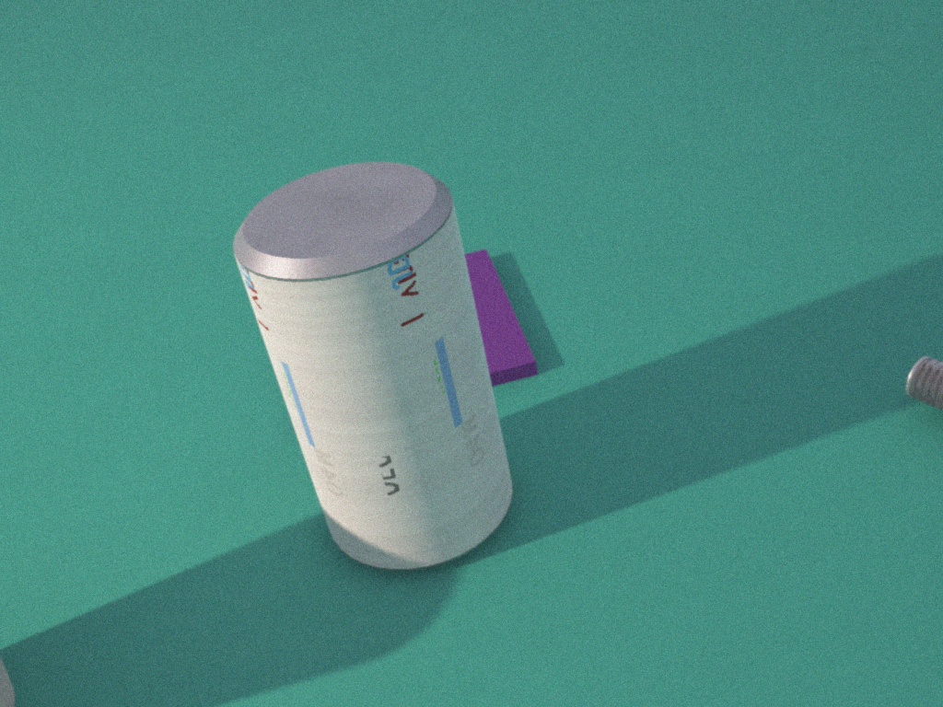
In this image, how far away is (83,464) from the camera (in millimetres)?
452

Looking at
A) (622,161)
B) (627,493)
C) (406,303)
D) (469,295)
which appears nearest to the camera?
(406,303)

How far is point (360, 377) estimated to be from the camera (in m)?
0.319

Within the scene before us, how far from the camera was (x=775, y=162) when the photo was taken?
558mm

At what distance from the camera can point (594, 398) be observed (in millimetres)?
428

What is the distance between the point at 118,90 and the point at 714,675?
2.249ft

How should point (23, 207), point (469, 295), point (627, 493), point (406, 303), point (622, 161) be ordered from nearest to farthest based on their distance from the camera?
1. point (406, 303)
2. point (469, 295)
3. point (627, 493)
4. point (622, 161)
5. point (23, 207)

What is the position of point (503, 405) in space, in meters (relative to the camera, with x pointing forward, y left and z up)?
(0.434, -0.012, -0.020)

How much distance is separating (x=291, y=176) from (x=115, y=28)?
17.04 inches

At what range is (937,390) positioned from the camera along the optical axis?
373 mm

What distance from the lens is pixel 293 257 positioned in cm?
30.4

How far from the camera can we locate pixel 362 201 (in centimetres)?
32.5

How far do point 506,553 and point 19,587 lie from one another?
17.7 cm

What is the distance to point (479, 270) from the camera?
50.9 centimetres

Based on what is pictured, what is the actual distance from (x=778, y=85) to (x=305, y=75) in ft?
1.103

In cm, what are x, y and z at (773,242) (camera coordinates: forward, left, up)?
(49.7, -13.6, 5.0)

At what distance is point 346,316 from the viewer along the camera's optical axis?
30.7cm

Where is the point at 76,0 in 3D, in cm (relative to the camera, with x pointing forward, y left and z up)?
(108.7, 38.8, 34.7)

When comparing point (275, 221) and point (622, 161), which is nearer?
point (275, 221)

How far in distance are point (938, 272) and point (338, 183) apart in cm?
26.2

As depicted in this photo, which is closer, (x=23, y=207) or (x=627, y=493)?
(x=627, y=493)

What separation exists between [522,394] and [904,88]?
12.35 inches
